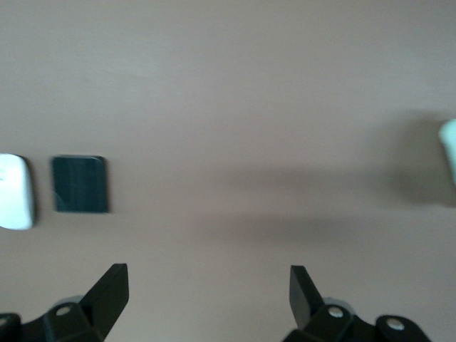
Compared with 100mm, is the phone wider? (Y/N)
Answer: N
State which way the mouse must move sideways for it to be horizontally centred in the photo.
Answer: right
the move from the phone at (79, 184) to the mouse at (14, 191) in camera left/right, up/down, forward/back?
Answer: left by 92mm, down by 10mm, back by 3mm
